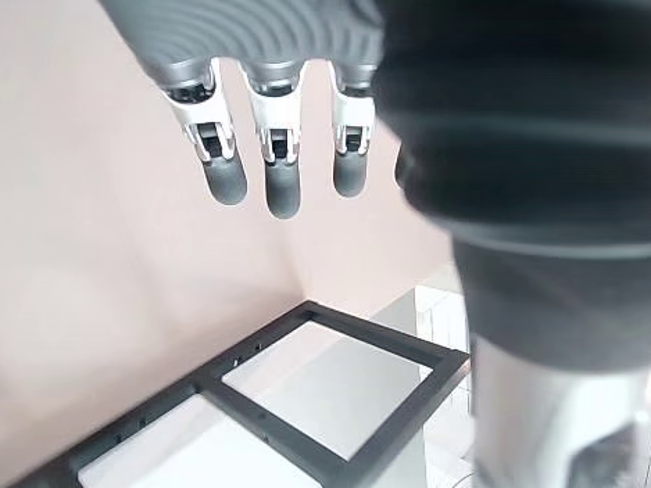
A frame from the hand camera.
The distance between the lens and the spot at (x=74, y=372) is 16.8 in.
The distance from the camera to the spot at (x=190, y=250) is 20.5 in.
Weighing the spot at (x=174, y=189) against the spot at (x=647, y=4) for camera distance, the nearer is the spot at (x=647, y=4).
